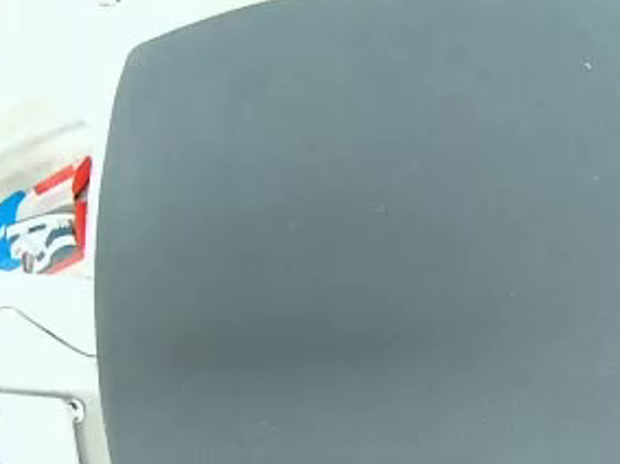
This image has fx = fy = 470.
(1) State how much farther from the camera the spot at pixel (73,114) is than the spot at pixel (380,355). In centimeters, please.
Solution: Approximately 120.8 cm.
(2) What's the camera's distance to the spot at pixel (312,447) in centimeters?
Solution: Approximately 30.8 cm.
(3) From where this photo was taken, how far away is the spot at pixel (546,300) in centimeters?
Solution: Approximately 28.2 cm.
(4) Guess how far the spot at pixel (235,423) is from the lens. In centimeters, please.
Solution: Approximately 32.8 cm.
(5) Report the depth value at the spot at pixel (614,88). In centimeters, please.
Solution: Approximately 29.9 cm.
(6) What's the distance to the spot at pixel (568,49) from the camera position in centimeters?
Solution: Approximately 31.6 cm.
